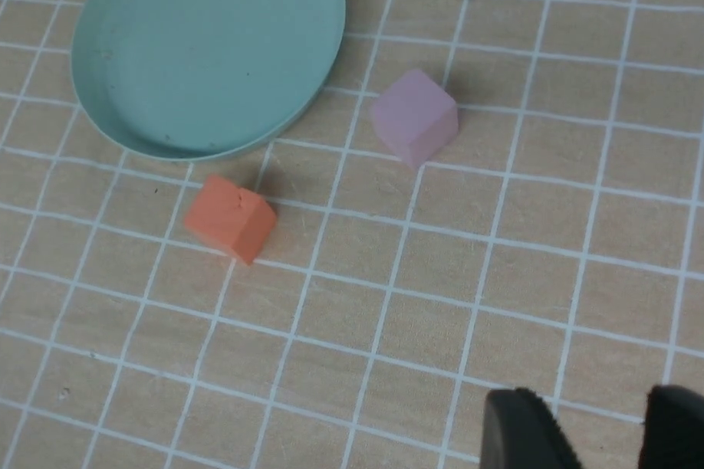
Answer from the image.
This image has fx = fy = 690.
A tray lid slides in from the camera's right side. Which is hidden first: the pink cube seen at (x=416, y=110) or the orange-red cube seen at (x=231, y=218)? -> the pink cube
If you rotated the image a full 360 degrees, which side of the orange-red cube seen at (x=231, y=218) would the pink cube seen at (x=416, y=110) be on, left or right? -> right
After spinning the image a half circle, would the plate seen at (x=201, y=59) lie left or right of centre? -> right
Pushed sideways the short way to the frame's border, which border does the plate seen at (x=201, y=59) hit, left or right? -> left
